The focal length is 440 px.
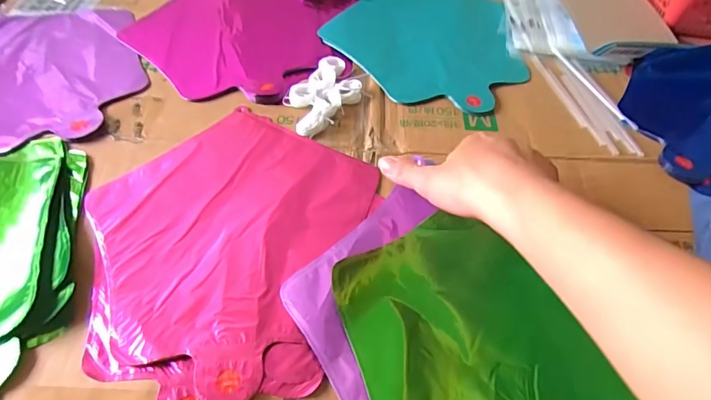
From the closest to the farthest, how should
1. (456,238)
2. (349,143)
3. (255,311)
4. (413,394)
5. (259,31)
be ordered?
(413,394)
(255,311)
(456,238)
(349,143)
(259,31)

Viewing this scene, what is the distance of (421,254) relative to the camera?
0.355 m

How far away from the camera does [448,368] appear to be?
29.5 cm

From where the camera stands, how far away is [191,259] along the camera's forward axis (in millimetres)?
346

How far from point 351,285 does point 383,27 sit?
0.356 metres

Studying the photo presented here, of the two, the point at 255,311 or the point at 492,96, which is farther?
the point at 492,96

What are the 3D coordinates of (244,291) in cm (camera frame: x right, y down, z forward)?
(-8.3, 6.9, 32.7)

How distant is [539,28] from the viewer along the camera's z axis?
1.726 feet

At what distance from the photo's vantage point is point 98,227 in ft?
1.189

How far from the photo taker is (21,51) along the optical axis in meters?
0.511

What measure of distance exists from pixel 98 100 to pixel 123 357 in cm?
28.8

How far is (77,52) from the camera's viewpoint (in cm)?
50.2

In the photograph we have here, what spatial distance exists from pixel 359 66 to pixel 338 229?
0.716 feet

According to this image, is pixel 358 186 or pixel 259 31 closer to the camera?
pixel 358 186

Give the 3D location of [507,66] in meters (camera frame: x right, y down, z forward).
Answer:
(0.170, -0.150, 0.491)

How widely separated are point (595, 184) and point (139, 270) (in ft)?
1.296

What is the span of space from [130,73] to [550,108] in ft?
1.489

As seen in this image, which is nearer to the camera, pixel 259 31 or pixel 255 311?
pixel 255 311

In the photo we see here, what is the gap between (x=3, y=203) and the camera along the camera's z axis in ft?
1.237

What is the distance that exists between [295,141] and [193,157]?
9.6cm

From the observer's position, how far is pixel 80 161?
402mm

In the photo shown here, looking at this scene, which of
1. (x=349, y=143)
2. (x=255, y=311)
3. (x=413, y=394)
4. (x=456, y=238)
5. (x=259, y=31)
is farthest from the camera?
(x=259, y=31)

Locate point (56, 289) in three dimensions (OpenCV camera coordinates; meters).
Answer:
(-0.220, 0.066, 0.323)
